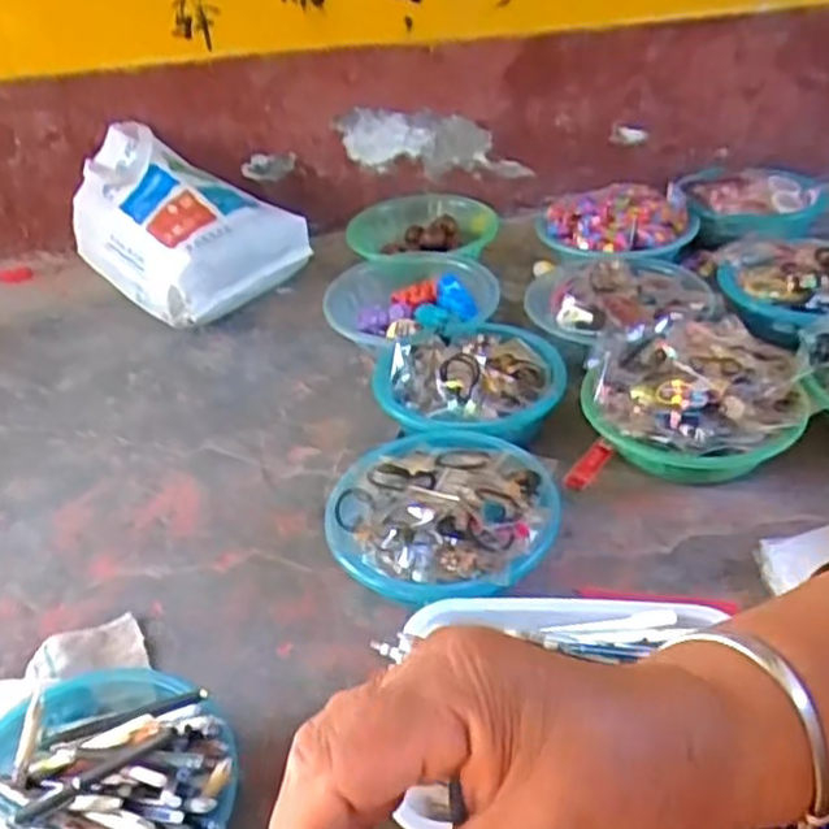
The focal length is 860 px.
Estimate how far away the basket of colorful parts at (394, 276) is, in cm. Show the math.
Endpoints: (324, 316), (493, 274)
Physical size ≈ 25.1 cm
Apparent size = √((493 − 324)² + (316 − 274)²) = 174 px
Distance = focal length × physical size ÷ apparent size = 860 × 25.1 ÷ 174 = 124.1 cm
